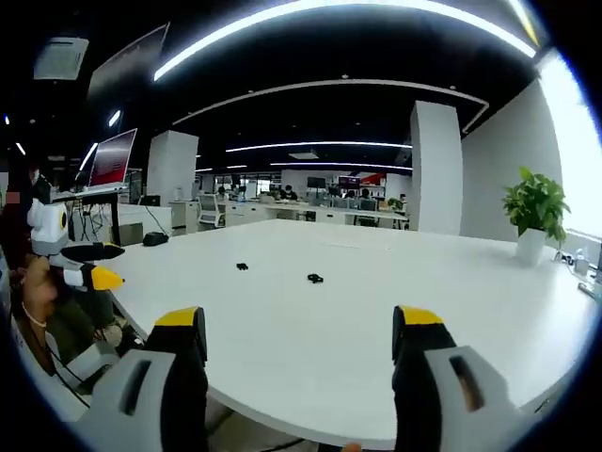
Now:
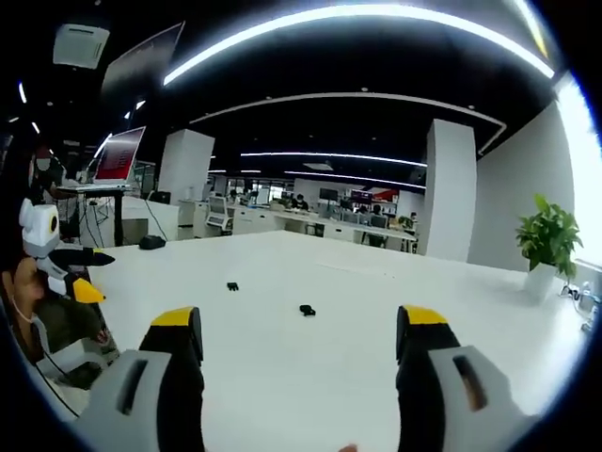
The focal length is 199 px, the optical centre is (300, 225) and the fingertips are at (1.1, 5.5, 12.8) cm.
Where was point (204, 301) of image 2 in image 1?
[214, 286]
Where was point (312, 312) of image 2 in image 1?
[320, 279]
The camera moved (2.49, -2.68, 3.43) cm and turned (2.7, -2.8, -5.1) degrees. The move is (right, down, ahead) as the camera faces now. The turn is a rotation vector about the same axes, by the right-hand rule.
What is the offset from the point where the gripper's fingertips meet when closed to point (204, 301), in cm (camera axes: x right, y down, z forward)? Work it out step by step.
Same point in image 1: (214, 286)
Lens distortion: too large to triangulate
Depth ≈ 29.7 cm
Right of the camera ≈ -16.6 cm
Down from the camera ≈ 13.3 cm
Offset = (right, down, depth) - fingertips = (-16.6, 13.3, 29.7) - (1.1, 5.5, 12.8) = (-17.7, 7.8, 16.9) cm
Between the fingers? no
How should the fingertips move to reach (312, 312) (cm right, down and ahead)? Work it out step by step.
Same point in image 1: (320, 279)
Lens distortion: too large to triangulate
Depth ≈ 31.5 cm
Right of the camera ≈ 2.0 cm
Down from the camera ≈ 14.9 cm
Offset = (right, down, depth) - fingertips = (2.0, 14.9, 31.5) - (1.1, 5.5, 12.8) = (0.9, 9.4, 18.7) cm
Between the fingers? no
